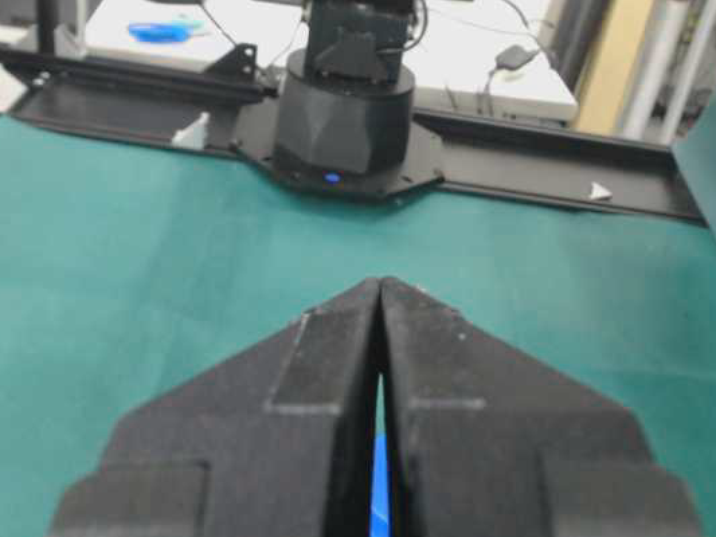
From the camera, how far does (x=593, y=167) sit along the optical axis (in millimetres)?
922

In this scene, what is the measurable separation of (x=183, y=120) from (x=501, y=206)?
1.092ft

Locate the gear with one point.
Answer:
(380, 498)

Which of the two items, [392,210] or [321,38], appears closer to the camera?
[321,38]

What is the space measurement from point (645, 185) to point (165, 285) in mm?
519

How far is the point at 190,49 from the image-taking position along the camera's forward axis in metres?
1.09

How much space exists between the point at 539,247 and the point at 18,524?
1.560 feet

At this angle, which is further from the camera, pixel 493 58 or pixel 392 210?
pixel 493 58

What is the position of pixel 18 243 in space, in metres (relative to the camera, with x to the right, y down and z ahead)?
(-0.250, -0.018, 0.650)

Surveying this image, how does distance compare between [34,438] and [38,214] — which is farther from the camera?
[38,214]

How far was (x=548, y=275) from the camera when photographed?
0.71 m

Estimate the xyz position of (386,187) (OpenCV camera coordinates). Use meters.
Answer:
(0.024, -0.070, 0.756)

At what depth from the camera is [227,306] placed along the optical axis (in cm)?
62.1

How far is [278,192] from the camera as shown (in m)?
0.78

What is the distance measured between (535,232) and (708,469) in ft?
0.95

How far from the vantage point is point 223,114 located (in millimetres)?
906

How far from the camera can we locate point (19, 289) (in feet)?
1.98

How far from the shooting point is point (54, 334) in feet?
1.86
